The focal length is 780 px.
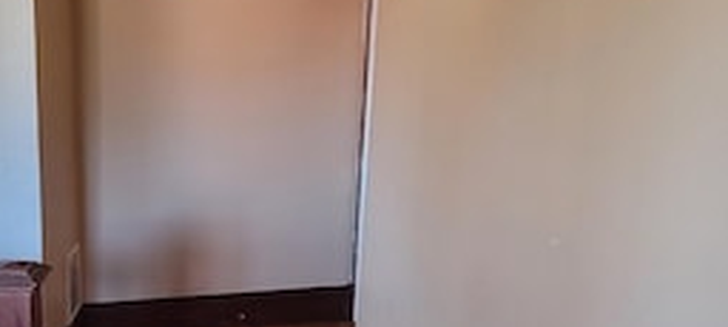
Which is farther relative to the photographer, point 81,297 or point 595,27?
point 81,297

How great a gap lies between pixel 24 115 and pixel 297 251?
179 cm

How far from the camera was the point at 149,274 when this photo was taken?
3.92 meters

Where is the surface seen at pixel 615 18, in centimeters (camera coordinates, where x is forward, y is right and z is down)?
(134, 37, -22)

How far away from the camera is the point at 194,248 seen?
13.1 ft

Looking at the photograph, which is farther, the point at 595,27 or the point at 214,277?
the point at 214,277

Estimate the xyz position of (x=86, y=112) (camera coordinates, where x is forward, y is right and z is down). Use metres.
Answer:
(3.70, -1.37, -0.26)

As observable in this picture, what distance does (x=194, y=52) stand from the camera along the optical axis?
12.6 feet

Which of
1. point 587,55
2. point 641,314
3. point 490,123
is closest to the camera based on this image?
point 641,314

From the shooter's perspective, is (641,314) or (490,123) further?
(490,123)

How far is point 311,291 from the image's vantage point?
436 centimetres

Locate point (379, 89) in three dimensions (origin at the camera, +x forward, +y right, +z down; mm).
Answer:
(3112, 33, -276)

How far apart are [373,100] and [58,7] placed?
1453mm

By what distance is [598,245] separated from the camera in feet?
4.38

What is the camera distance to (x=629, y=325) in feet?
4.03

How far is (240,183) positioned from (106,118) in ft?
2.55

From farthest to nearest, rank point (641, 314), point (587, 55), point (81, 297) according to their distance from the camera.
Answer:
point (81, 297)
point (587, 55)
point (641, 314)

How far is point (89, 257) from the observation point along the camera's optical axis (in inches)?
149

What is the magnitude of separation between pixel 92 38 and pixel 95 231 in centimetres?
96

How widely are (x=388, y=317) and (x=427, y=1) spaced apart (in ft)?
3.47

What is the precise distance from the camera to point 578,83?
1448 millimetres

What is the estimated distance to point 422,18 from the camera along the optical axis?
2.51m

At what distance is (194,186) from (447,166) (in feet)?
6.87
